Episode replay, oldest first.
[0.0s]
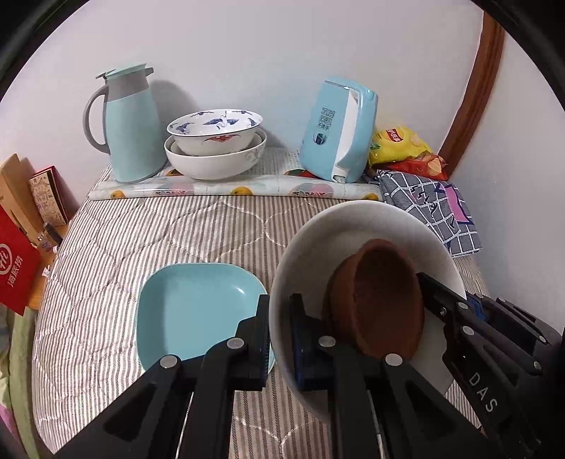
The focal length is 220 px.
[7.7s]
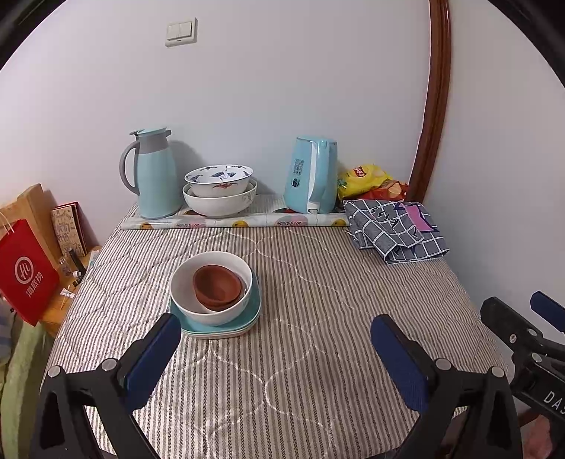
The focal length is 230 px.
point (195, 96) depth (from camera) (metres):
0.536
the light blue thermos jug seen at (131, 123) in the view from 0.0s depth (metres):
0.279
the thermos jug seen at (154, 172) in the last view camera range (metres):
0.502
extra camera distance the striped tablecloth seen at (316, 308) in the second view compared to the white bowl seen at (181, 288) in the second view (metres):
0.064
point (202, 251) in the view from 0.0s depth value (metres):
0.296
